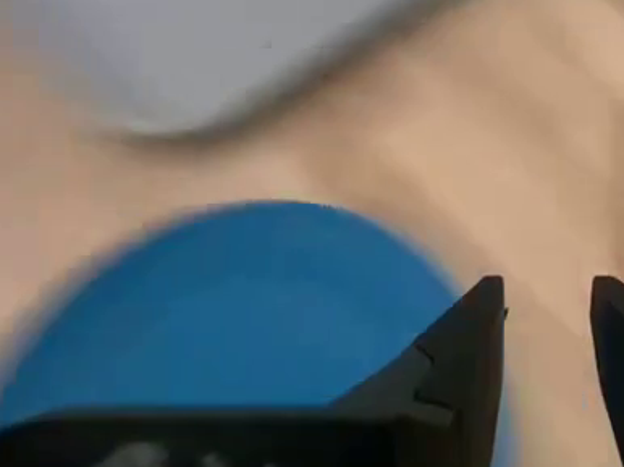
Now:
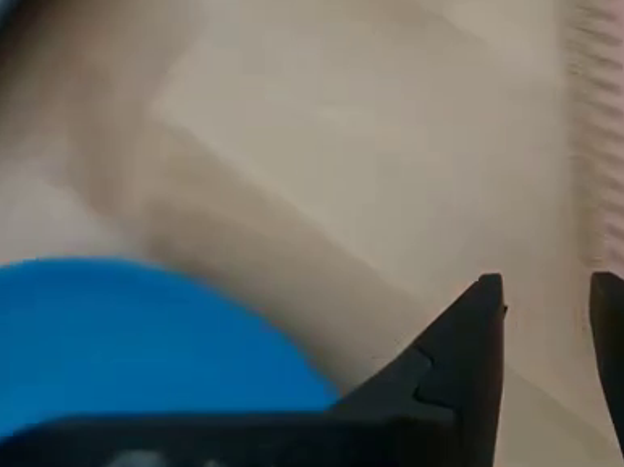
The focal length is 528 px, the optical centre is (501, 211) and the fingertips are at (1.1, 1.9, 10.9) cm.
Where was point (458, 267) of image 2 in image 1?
[543, 264]
